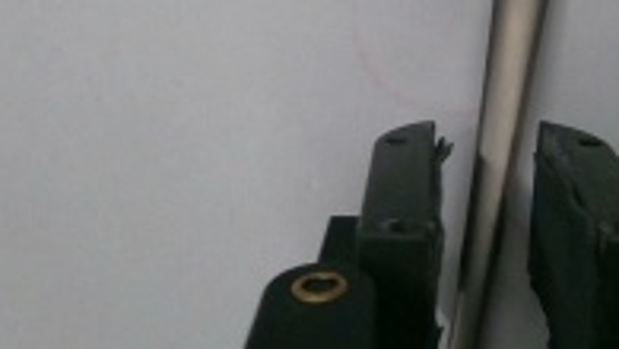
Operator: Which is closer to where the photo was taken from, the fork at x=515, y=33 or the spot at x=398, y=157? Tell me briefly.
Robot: The spot at x=398, y=157 is in front.
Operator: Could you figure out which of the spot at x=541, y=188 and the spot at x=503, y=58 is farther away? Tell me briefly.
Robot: It's the spot at x=503, y=58.
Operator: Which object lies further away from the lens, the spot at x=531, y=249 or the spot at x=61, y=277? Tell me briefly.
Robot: That would be the spot at x=61, y=277.
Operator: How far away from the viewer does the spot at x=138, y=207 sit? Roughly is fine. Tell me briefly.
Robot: It's roughly 130 millimetres from the lens.
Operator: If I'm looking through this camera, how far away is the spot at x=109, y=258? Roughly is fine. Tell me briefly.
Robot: Around 129 millimetres.
